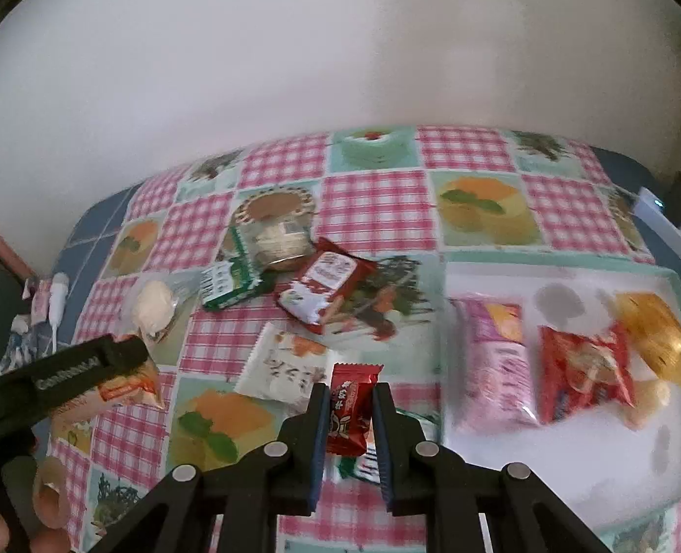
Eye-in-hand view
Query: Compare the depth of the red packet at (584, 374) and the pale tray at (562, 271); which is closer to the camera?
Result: The closer one is the red packet.
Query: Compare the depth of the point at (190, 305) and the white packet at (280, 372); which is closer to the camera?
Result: The closer one is the white packet at (280, 372).
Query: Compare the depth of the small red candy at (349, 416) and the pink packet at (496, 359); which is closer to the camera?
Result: The closer one is the small red candy.
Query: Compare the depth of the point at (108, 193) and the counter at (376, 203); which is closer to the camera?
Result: The closer one is the counter at (376, 203).
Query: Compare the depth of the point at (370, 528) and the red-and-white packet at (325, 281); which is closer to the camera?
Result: The closer one is the point at (370, 528).
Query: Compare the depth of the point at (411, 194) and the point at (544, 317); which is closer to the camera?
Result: The closer one is the point at (544, 317).
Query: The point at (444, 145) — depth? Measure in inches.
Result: Estimated at 14.1 inches.
